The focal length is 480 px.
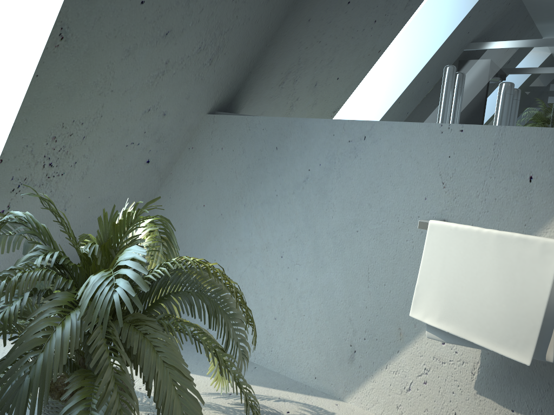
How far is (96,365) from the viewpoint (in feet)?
4.23

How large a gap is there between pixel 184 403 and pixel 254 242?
1.21 meters

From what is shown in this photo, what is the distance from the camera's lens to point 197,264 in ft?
4.80

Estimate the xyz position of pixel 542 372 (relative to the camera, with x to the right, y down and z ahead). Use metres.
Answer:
(0.91, 0.57, 1.65)

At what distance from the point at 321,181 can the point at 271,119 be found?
410 mm

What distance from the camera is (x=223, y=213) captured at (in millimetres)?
2507

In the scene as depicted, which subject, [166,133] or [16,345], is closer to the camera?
[16,345]

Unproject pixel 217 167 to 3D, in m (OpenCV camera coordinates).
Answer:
(-0.31, -0.21, 2.53)

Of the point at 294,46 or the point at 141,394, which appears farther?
the point at 294,46

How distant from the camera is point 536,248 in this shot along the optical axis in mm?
1470

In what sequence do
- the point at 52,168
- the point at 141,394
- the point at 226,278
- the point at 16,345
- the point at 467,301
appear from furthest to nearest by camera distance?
the point at 52,168 > the point at 141,394 > the point at 467,301 > the point at 226,278 > the point at 16,345

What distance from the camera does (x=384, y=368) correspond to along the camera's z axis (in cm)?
200

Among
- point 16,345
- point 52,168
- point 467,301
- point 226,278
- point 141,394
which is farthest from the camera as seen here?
point 52,168

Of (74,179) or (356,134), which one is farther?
(74,179)

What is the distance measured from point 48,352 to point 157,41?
138 centimetres

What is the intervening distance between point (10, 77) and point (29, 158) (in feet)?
1.14

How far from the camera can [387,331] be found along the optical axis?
1.99m

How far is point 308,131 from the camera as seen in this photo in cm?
219

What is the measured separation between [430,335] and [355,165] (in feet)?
2.48

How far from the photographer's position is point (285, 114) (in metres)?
2.40

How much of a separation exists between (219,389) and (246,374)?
20 cm

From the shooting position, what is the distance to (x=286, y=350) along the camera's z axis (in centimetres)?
229

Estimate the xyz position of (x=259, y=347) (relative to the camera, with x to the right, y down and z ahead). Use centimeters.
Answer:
(-9, 70, 239)
